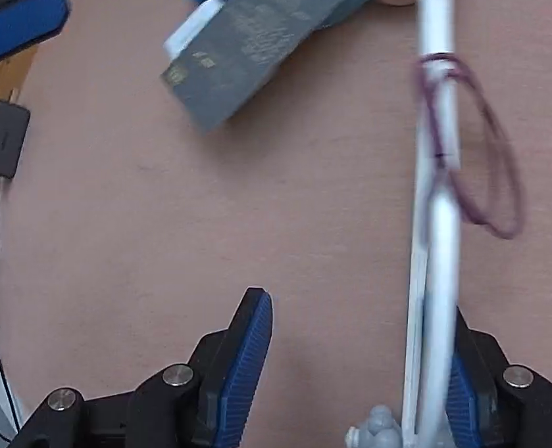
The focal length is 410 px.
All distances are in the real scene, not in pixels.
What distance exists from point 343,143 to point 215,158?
0.210 feet

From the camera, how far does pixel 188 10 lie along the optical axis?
0.217m

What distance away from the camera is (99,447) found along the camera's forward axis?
72 millimetres

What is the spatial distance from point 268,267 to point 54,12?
12.9 centimetres

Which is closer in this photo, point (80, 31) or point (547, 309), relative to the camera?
point (547, 309)

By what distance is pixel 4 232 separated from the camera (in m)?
0.338

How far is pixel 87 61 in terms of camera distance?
280 mm

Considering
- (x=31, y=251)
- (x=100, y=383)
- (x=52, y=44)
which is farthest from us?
(x=52, y=44)

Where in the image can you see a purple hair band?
(488, 158)

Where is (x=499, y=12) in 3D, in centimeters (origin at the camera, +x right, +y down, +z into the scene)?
(8.1, -7.9, 12.0)

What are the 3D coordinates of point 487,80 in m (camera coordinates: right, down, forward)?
(0.073, -0.050, 0.121)

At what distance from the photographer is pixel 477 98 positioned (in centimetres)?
11.9

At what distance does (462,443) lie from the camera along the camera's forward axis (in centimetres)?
6.8

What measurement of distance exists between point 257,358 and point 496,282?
0.077 meters

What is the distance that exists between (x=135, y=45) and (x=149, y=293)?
0.527 feet

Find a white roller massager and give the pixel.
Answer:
(439, 106)

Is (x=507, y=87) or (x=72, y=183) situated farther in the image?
(x=72, y=183)

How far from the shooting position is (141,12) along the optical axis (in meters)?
0.248

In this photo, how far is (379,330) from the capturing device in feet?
0.439
